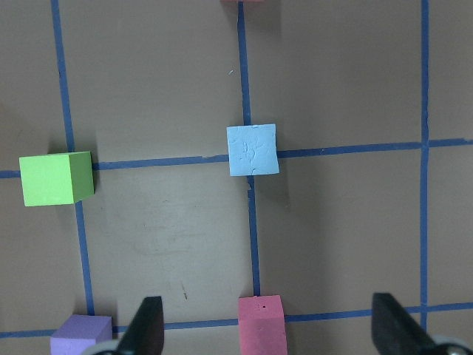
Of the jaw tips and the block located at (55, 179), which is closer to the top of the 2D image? the block located at (55, 179)
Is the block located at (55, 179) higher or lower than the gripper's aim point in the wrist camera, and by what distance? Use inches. up by 1.1 inches
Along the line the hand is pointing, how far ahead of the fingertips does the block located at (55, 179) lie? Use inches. 10.0 inches
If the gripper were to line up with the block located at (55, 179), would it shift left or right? left
